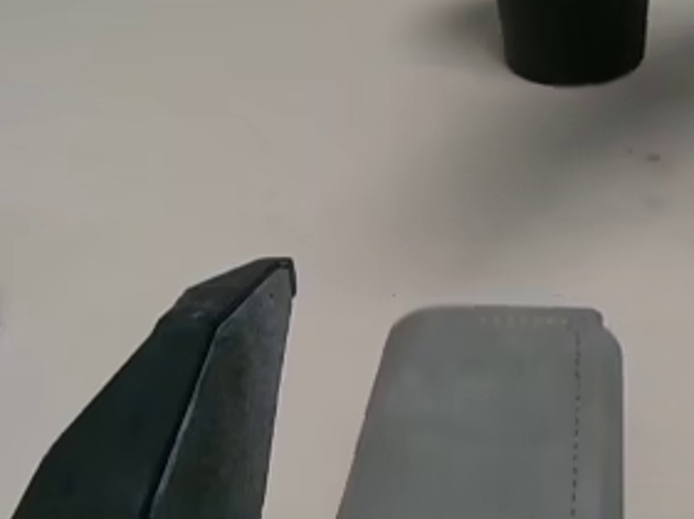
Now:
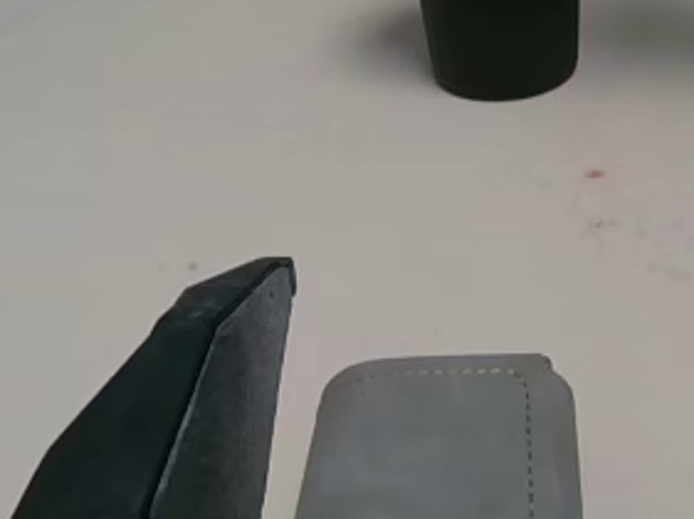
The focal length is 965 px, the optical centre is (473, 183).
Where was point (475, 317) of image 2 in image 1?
[534, 281]
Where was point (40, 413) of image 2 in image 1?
[130, 344]
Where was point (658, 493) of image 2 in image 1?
out of view
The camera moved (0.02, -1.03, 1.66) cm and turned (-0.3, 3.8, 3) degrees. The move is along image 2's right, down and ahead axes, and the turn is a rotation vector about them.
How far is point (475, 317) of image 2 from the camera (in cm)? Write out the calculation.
Same point in image 1: (534, 281)
Lens distortion: small
With the camera's turn undone = (534, 281) rotated by (0.3, -3.8, -3) degrees = (475, 274)
Disparity in y = 274 - 317 = -43 px
Pixels from centre = 274 - 183 = 91 px
Depth = (focal length * move down - pixels from centre * move ahead) / disparity = (965 * (-1.03) - 91 * 1.66) / (-43) = (-993.95 - 151.06) / (-43) = -1145.01 / (-43) = 26.6 cm
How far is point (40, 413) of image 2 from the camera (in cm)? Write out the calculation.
Same point in image 1: (130, 344)
Lens distortion: small
With the camera's turn undone = (130, 344) rotated by (0.3, -3.8, -3) degrees = (66, 363)
Disparity in y = 363 - 413 = -50 px
Pixels from centre = 363 - 183 = 180 px
Depth = (focal length * move down - pixels from centre * move ahead) / disparity = (965 * (-1.03) - 180 * 1.66) / (-50) = (-993.95 - 298.8) / (-50) = -1292.75 / (-50) = 25.9 cm
